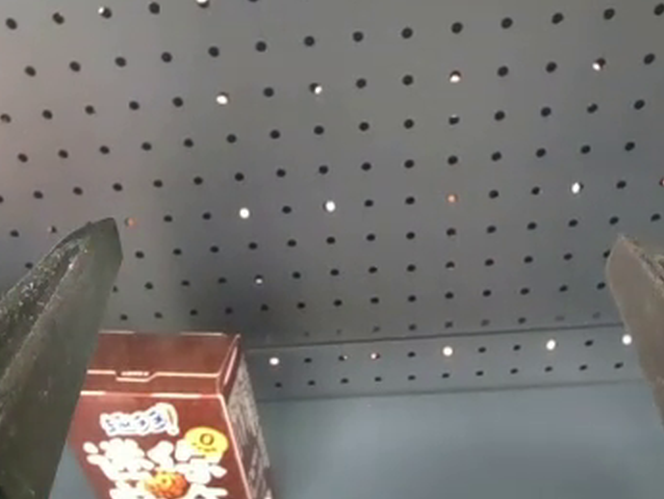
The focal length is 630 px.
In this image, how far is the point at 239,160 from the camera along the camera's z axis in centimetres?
36.8

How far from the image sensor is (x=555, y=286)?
42.6 cm

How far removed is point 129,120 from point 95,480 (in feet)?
0.652

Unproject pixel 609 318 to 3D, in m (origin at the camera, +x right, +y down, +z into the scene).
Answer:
(0.193, 0.049, 0.442)

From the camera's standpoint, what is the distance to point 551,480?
40.7cm

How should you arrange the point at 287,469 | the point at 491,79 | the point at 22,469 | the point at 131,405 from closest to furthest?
the point at 22,469 → the point at 131,405 → the point at 491,79 → the point at 287,469

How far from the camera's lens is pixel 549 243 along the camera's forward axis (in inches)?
16.03

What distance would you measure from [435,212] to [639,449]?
21.6 centimetres

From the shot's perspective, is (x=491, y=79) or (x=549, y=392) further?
(x=549, y=392)

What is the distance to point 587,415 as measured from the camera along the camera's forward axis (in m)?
0.450

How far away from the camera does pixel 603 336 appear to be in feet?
1.475

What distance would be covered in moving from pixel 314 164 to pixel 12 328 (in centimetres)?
29.4

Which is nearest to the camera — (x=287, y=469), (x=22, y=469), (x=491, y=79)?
(x=22, y=469)

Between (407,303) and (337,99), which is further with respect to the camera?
(407,303)

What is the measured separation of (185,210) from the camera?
1.266 feet

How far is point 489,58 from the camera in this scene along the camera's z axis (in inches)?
13.39

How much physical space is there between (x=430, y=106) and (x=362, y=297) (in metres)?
0.139

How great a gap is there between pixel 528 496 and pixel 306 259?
0.686 feet

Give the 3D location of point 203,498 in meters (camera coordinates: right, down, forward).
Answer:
(-0.070, 0.134, 0.329)

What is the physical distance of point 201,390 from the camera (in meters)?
0.284

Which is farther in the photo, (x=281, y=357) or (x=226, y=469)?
(x=281, y=357)

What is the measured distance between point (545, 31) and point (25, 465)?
32.6cm

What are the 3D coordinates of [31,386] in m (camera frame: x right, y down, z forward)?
(-0.041, 0.018, 0.082)
